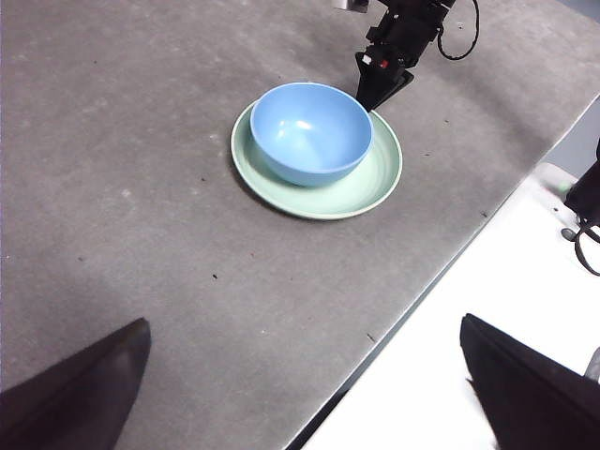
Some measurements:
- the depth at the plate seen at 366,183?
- 0.503 metres.
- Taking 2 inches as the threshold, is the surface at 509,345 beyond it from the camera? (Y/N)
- Y.
